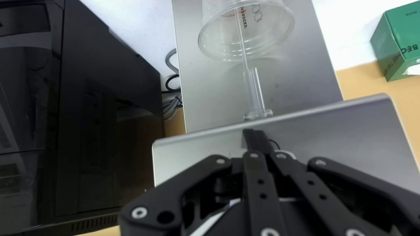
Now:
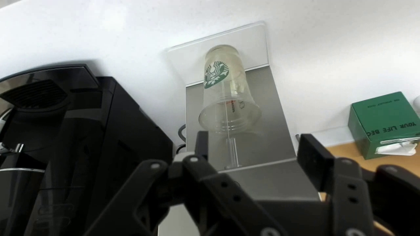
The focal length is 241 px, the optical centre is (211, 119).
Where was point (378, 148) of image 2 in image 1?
[409, 68]
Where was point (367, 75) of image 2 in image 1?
out of view
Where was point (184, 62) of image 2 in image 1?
out of view
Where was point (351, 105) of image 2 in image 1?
[385, 13]
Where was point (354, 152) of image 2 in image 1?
[375, 73]
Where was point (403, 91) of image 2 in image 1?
out of view
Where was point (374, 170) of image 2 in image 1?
[395, 93]
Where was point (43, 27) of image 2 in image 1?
out of view
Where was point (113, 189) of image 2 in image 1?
[90, 143]
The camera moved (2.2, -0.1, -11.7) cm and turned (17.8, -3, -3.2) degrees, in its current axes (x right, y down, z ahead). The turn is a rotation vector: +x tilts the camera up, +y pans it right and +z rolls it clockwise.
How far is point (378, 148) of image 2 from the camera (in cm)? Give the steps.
Match in image 1: (409, 68)
Lens distortion: small
Corrected for the turn = (409, 68) rotated by (-17.8, 3, 3.2) degrees = (429, 155)
Shift in x = 429 − 378 = 51 px
Pixels from centre = 429 − 211 = 218 px
Depth = (focal length × move right − pixels from centre × move ahead) / shift = (241 × 2.2 − 218 × (-11.7)) / 51 = (530.2 − (-2550.6)) / 51 = 3080.8 / 51 = 60.4 cm
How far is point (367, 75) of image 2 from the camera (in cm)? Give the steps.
Match in image 1: out of view, so can't triangulate
Depth ≈ 54.7 cm
